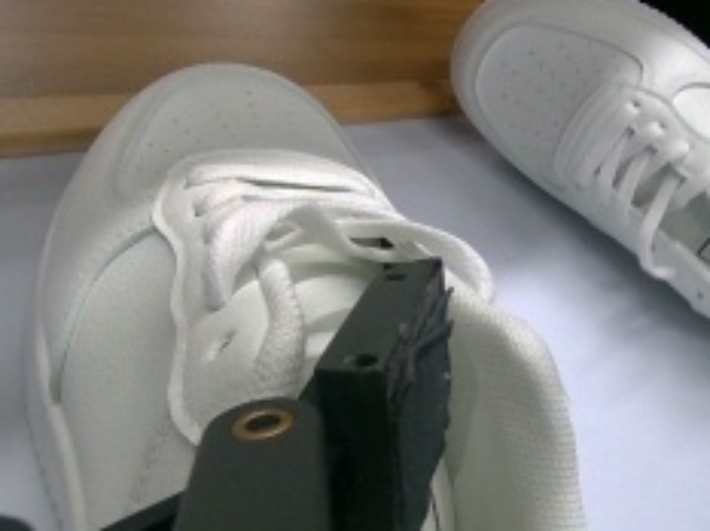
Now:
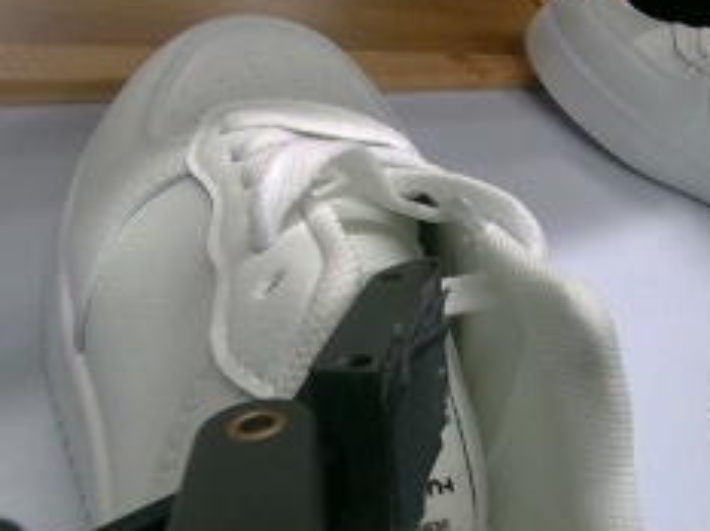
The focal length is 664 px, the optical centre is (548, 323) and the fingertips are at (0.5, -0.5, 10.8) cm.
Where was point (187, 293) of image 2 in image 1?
[153, 348]
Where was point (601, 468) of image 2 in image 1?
[548, 496]
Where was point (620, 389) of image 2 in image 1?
[561, 422]
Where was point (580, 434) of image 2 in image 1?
[527, 465]
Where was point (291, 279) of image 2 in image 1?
[239, 340]
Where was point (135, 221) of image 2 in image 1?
[105, 276]
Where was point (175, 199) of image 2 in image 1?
[142, 255]
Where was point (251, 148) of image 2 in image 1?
[212, 202]
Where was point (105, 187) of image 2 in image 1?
[77, 243]
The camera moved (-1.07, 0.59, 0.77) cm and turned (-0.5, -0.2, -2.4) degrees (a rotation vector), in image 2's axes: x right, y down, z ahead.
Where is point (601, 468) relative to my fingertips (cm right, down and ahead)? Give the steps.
Match in image 1: (548, 496)
Lens distortion: small
Without the rotation = (548, 496) rotated by (0.5, 0.2, 2.4) degrees = (543, 490)
Shift in x = 543 − 601 = -58 px
Pixels from centre = 543 − 548 = -5 px
Depth = (focal length × move right − pixels from centre × move ahead) / shift = (664 × (-1.07) − (-5) × 0.77) / (-58) = (-710.48 − (-3.85)) / (-58) = -706.63 / (-58) = 12.2 cm
Right of the camera = (x − centre x) × depth / focal length = (601 − 548) × 12.2 / 664 = 1.0 cm
Down from the camera = (y − centre y) × depth / focal length = (468 − 323) × 12.2 / 664 = 2.7 cm
Offset = (right, down, depth) − fingertips = (1.0, 2.7, 12.2) − (0.5, -0.5, 10.8) = (0.5, 3.2, 1.4) cm
Between the fingers? no
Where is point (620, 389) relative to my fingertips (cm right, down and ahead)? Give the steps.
Match in image 1: (561, 422)
Lens distortion: small
Without the rotation = (561, 422) rotated by (0.5, 0.2, 2.4) degrees = (559, 417)
Shift in x = 559 − 620 = -61 px
Pixels from centre = 559 − 548 = 11 px
Depth = (focal length × move right − pixels from centre × move ahead) / shift = (664 × (-1.07) − 11 × 0.77) / (-61) = (-710.48 − 8.47) / (-61) = -718.95 / (-61) = 11.8 cm
Right of the camera = (x − centre x) × depth / focal length = (620 − 548) × 11.8 / 664 = 1.3 cm
Down from the camera = (y − centre y) × depth / focal length = (389 − 323) × 11.8 / 664 = 1.2 cm
Offset = (right, down, depth) − fingertips = (1.3, 1.2, 11.8) − (0.5, -0.5, 10.8) = (0.8, 1.7, 1.0) cm
Between the fingers? no
